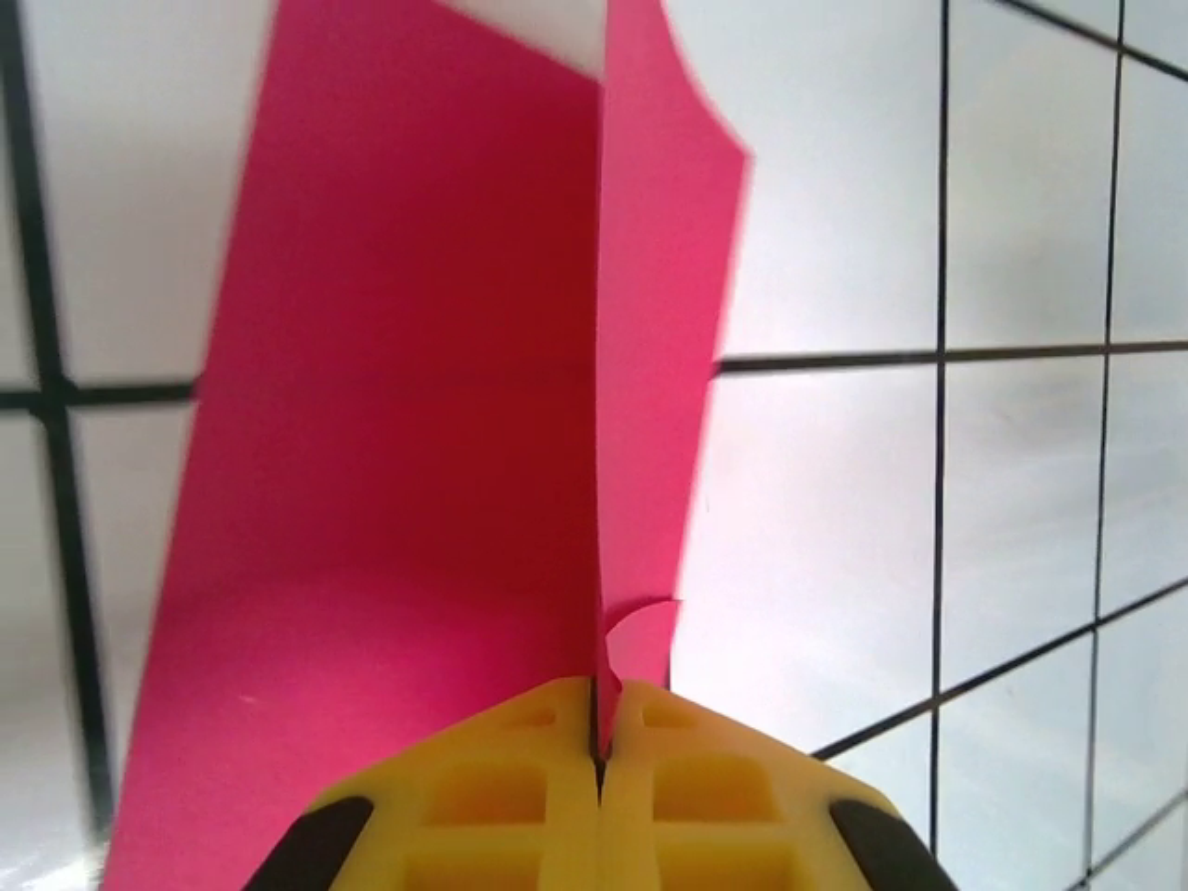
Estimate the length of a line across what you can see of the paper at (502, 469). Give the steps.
Actual size ≈ 9.3 cm
Edges: (199, 410), (686, 505)
Apparent size = √((686 - 199)² + (505 - 410)²) = 496 px
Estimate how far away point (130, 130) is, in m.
0.098
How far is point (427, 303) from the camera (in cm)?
12.1
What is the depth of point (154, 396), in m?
0.102
